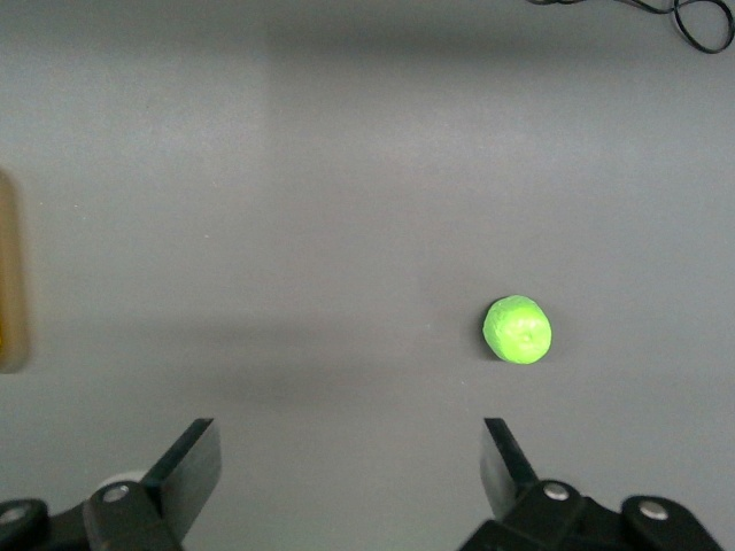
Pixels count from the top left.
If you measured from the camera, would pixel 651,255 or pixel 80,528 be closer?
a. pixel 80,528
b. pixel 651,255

a

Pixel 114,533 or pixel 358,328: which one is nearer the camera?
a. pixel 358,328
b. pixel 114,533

b

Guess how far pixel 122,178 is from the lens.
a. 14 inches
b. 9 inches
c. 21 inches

c

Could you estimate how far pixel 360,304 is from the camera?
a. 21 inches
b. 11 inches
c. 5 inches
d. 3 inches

a

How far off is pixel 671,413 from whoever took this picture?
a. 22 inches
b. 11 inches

a

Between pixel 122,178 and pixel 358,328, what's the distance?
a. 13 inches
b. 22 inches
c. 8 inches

a

